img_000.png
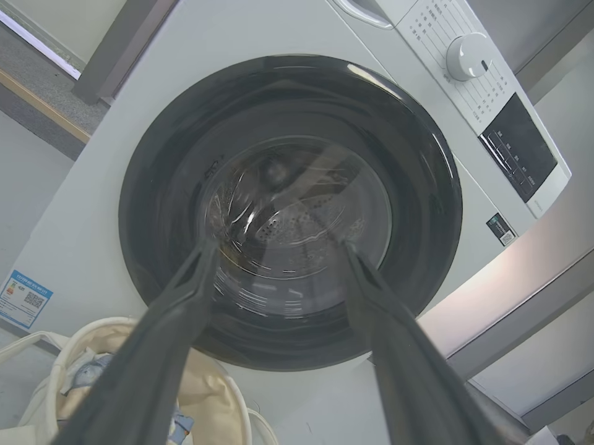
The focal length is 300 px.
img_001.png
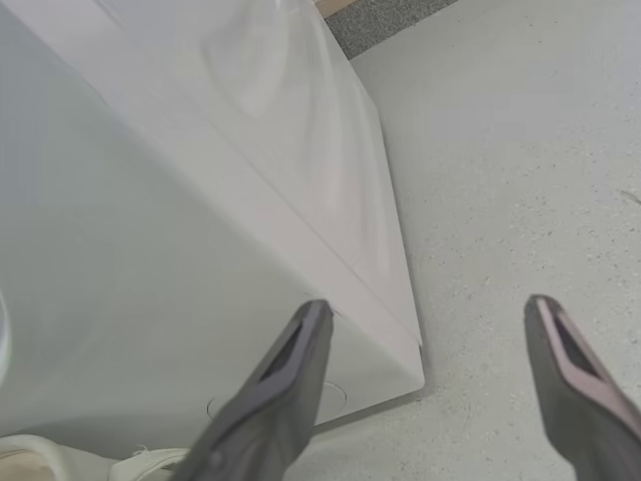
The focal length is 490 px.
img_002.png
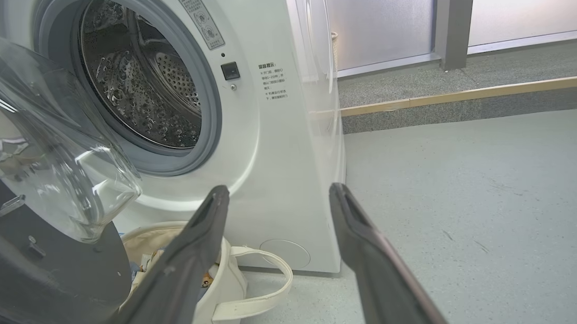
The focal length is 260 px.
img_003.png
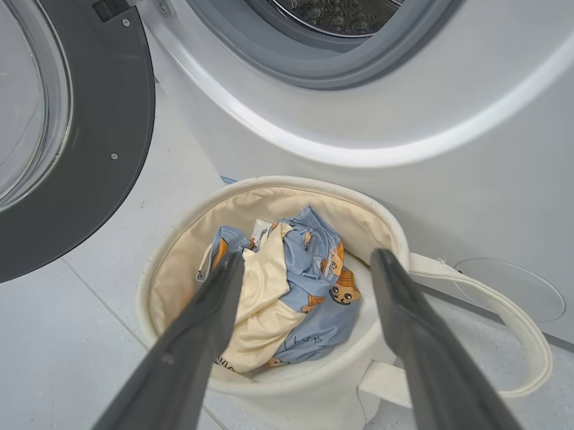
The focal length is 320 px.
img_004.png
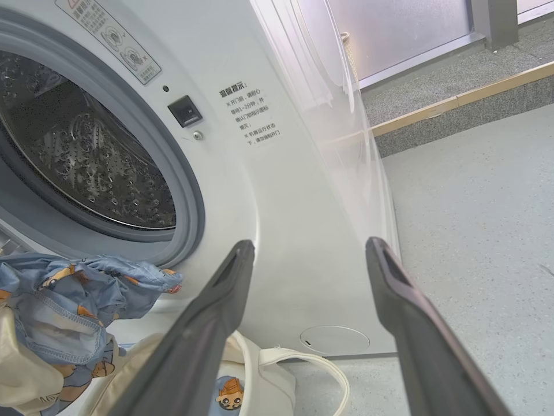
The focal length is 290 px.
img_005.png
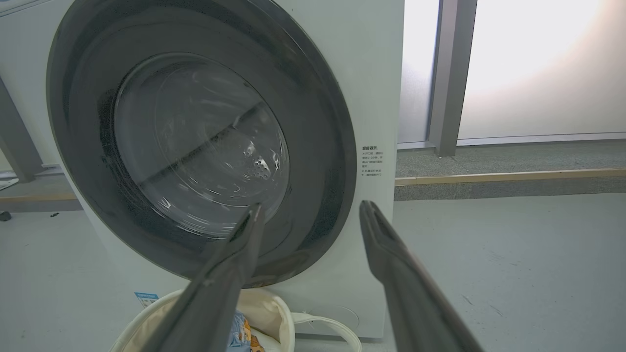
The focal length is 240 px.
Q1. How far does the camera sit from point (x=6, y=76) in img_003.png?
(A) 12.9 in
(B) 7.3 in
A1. A

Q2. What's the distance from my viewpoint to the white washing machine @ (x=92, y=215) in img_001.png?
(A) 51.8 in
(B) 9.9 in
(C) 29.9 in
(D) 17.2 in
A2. B

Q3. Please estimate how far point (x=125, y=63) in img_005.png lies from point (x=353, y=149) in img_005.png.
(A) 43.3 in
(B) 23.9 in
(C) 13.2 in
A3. C

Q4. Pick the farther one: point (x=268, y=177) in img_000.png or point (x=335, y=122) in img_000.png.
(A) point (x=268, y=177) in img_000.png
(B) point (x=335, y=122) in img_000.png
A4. A

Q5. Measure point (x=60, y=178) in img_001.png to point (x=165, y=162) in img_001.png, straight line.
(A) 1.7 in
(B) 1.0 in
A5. A

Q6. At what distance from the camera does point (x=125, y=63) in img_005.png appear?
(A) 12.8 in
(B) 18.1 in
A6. A

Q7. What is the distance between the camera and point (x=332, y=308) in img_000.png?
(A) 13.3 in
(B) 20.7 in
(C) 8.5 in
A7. B

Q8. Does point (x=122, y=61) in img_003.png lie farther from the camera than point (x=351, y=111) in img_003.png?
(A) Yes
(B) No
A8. A

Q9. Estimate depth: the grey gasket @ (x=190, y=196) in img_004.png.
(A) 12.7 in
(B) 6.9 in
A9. A

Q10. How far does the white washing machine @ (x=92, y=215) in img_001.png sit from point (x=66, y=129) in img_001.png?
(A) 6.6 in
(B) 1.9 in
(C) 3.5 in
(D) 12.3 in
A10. B

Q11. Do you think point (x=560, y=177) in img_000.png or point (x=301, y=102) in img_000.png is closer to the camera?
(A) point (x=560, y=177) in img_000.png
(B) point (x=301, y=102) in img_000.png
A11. B

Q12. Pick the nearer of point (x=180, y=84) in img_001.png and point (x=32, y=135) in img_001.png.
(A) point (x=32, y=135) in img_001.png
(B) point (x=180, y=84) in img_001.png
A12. A

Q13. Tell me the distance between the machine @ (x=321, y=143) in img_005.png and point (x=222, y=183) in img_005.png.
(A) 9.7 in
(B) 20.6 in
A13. A

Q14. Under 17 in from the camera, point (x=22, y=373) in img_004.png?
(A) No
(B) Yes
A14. B

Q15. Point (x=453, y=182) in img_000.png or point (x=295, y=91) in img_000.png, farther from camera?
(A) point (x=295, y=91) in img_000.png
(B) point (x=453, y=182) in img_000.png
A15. B

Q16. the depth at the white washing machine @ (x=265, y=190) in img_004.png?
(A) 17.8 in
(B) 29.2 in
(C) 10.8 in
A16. C

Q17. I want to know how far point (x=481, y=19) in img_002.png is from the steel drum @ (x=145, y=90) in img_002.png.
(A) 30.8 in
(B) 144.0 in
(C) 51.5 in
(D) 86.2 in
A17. C

